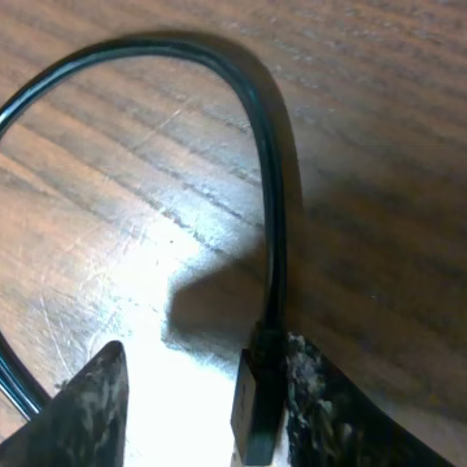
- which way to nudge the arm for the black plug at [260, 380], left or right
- Right
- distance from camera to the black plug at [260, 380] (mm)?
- 88 millimetres
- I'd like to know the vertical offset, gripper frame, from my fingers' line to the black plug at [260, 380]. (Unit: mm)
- 6 millimetres up
